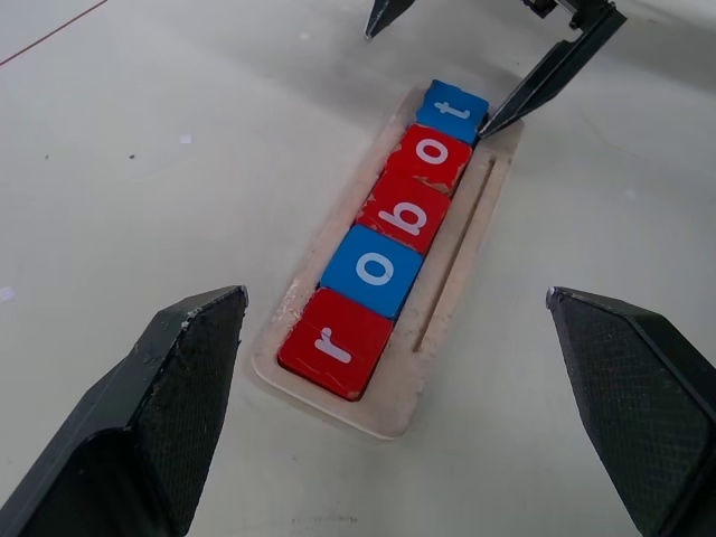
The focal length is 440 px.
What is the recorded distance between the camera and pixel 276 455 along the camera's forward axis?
0.147 meters

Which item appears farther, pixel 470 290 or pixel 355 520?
pixel 470 290

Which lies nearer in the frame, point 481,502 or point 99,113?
point 481,502

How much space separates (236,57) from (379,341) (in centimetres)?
16.7

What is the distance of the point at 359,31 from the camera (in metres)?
0.247

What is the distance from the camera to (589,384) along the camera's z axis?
0.088 m

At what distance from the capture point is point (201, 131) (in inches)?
8.00

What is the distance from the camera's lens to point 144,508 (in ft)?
0.203

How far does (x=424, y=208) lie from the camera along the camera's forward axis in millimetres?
188

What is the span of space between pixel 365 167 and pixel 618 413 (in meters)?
0.151

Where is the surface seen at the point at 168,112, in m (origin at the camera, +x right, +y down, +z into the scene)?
(-0.089, -0.074, 0.206)

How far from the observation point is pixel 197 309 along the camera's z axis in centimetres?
7.7

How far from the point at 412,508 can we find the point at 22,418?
0.131 metres

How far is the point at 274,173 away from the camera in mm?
198

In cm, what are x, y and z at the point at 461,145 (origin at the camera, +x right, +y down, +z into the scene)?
(4.9, -5.9, 20.9)

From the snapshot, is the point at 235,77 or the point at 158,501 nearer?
the point at 158,501

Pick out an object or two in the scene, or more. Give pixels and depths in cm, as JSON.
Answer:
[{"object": "wooden tray", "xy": [453, 285], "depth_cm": 17.8}]
